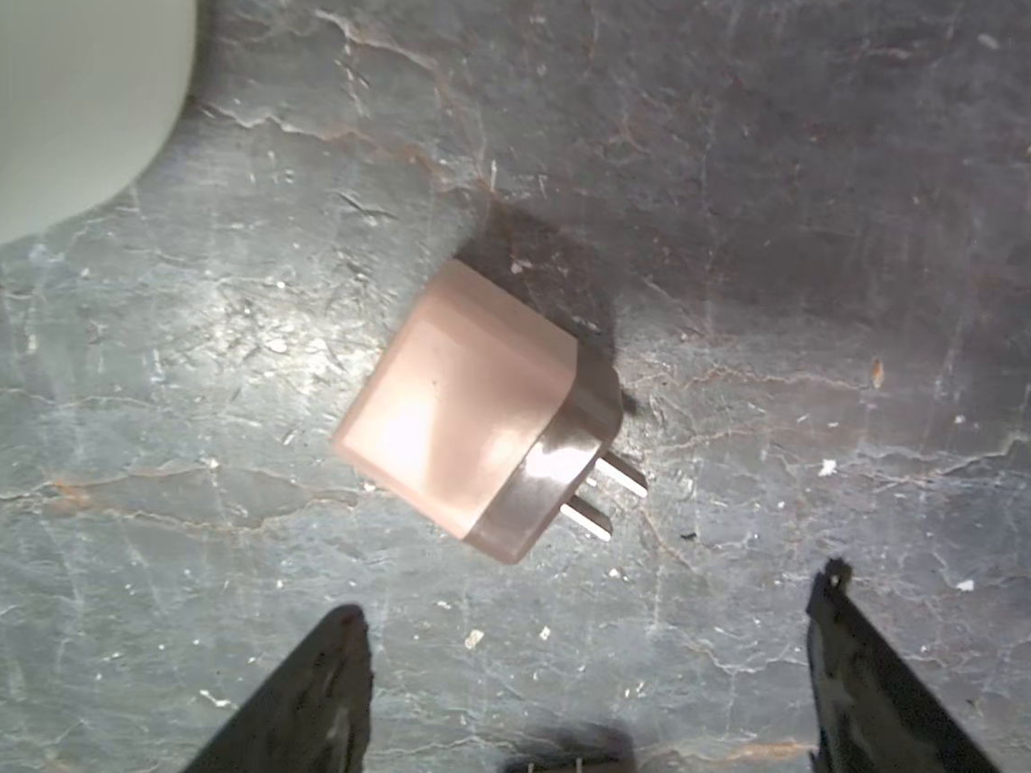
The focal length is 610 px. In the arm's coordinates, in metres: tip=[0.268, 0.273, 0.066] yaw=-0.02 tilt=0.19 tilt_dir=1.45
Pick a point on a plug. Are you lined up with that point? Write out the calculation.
Plug: pixel (481, 422)
Spot straight below the gripper: (580, 468)
Error right in the picture ~ -0.019 m
Error up in the picture ~ 0.024 m
Picture right, in the arm's axes = (cos(yaw), sin(yaw)) = (cos(-0.02), sin(-0.02)) = (1.000, -0.020)
Picture up, in the arm's axes = (-sin(yaw), cos(yaw)) = (0.020, 1.000)
Move = error right * picture right + error up * picture up = -0.019 * (1.000, -0.020) + 0.024 * (0.020, 1.000) = (-0.019, 0.024) m
New position = tip + move = (0.268, 0.273) + (-0.019, 0.024) = (0.249, 0.297) m
Distance to move = sqrt((-0.019)**2 + 0.024**2) = 0.031 m
Lined up (within 0.02 m)? 0.031 >= 0.02, so no
